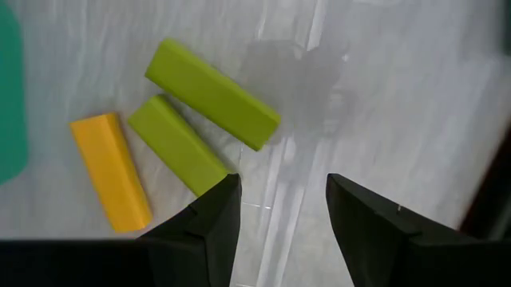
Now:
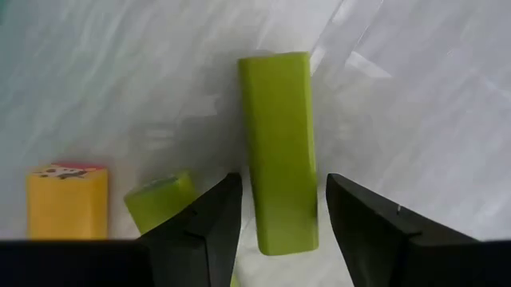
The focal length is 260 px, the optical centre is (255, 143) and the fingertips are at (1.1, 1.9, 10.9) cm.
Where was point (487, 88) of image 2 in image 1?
out of view
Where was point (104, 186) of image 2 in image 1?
[117, 122]
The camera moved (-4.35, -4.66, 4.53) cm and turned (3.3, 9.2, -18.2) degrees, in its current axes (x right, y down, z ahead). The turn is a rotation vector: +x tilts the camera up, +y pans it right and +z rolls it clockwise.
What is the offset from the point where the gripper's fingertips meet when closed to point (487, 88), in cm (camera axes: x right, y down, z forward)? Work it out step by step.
Same point in image 1: out of view, so can't triangulate
Depth by eye: about 11.4 cm
Right of the camera: about 10.3 cm
Down from the camera: about -2.5 cm
Offset = (right, down, depth) - fingertips = (10.3, -2.5, 11.4) - (1.1, 1.9, 10.9) = (9.2, -4.4, 0.5) cm
Between the fingers? no
